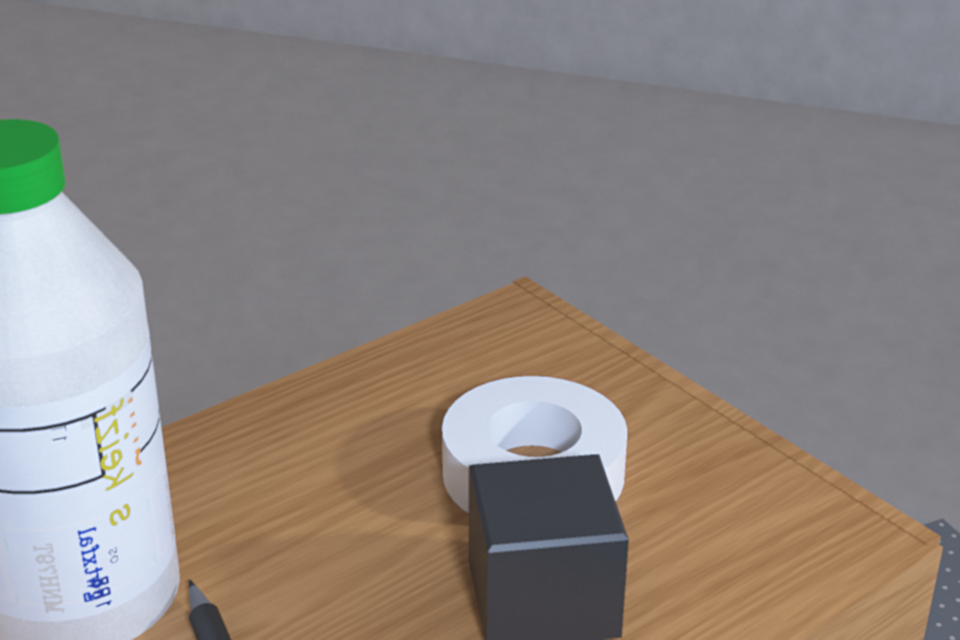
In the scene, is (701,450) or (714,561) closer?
(714,561)

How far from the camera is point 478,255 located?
3070mm

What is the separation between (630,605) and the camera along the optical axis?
48.2cm

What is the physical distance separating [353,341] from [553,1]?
129.8 cm

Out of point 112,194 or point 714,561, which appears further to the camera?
point 112,194

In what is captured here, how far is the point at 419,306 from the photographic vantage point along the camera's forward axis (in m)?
2.908

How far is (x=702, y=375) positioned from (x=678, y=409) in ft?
7.132

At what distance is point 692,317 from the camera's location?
2880mm

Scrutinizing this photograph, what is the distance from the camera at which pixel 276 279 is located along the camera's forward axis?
2.989 metres

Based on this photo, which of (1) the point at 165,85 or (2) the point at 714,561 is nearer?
(2) the point at 714,561

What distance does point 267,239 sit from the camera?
3.121 metres

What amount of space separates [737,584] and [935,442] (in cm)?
217.5

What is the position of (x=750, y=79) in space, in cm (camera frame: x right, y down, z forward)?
(63.8, -56.8, 368.8)

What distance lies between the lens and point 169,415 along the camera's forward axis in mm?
2612

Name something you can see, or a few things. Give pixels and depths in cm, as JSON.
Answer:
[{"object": "block", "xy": [546, 549], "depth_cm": 44.5}]

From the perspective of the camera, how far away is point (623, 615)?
0.463 meters

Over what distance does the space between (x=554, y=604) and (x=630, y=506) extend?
0.075 meters

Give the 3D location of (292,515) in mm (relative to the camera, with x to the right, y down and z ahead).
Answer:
(-62, 65, 518)
